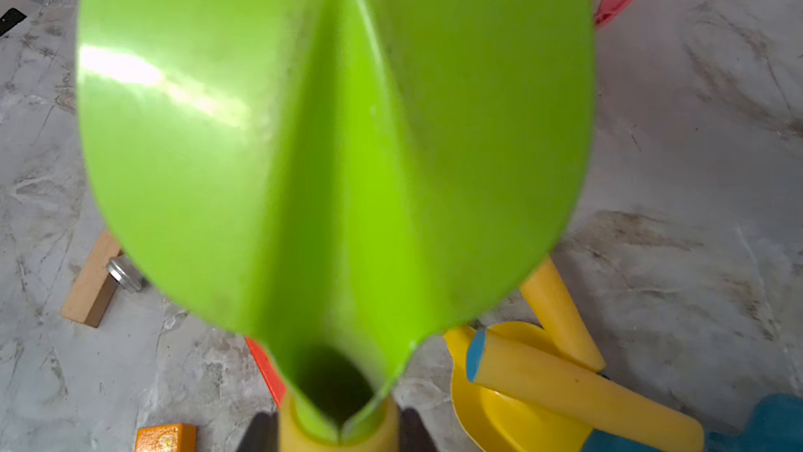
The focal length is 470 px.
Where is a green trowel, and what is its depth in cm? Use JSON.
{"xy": [328, 40], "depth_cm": 5.2}
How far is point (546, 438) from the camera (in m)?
0.242
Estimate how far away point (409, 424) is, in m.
0.087
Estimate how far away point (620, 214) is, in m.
0.289
